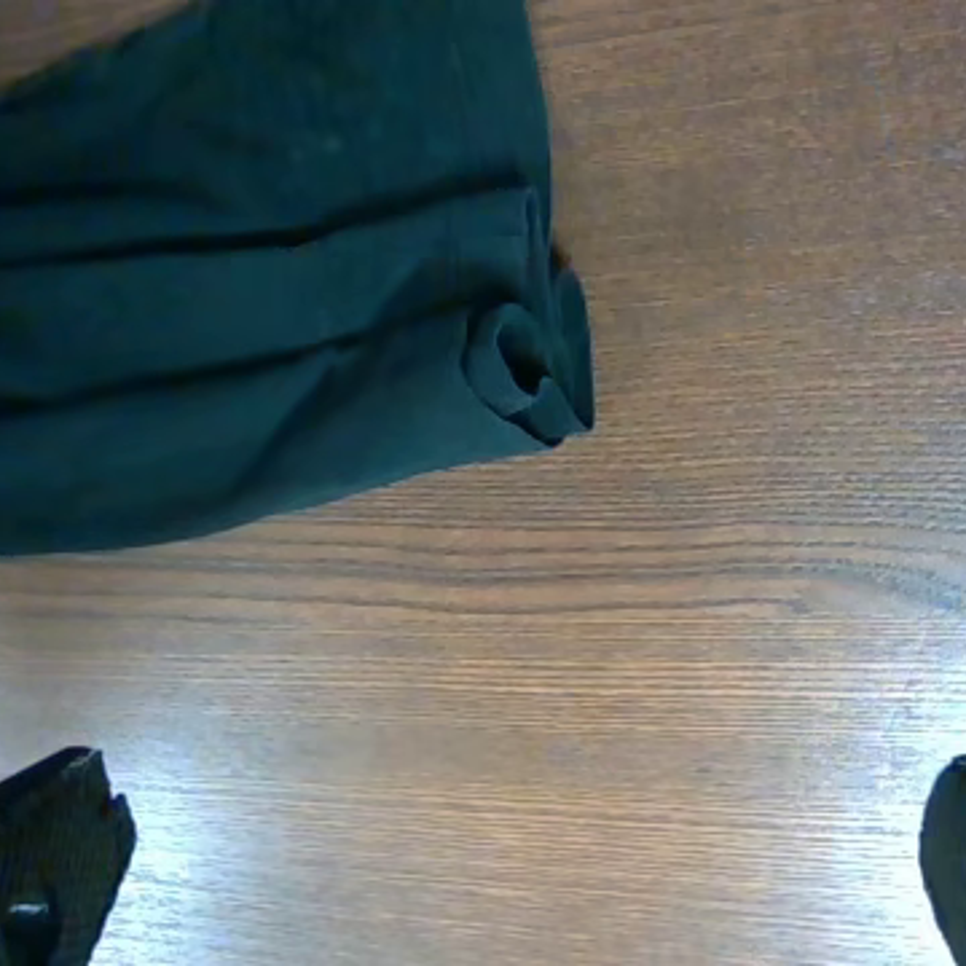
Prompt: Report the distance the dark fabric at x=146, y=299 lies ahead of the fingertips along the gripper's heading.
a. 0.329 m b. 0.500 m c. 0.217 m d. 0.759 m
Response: c

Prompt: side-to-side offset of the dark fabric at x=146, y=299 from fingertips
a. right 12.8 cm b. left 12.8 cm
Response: b

